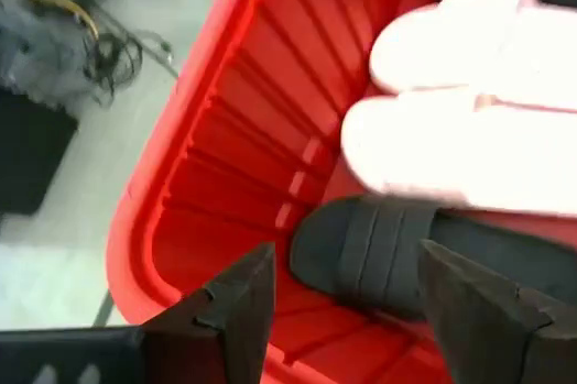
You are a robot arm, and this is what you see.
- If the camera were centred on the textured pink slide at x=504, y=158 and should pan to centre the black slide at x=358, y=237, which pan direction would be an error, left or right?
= right
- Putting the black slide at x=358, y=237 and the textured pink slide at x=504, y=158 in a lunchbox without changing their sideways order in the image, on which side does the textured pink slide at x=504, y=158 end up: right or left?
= right
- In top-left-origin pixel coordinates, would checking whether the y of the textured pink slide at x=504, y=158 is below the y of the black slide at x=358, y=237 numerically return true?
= yes
